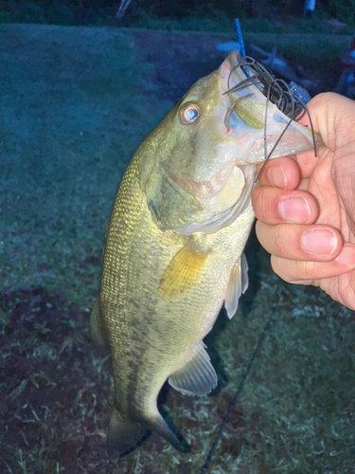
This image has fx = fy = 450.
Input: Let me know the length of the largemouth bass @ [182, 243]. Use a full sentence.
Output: Measured along its longest side, the largemouth bass @ [182, 243] is about 26.0 centimetres.
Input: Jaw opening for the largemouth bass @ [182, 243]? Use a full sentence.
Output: A grasp on the largemouth bass @ [182, 243] requires a jaw opening of about 8.9 centimetres.
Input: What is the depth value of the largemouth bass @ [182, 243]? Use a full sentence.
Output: The largemouth bass @ [182, 243] appears at a camera distance of 28.4 centimetres.
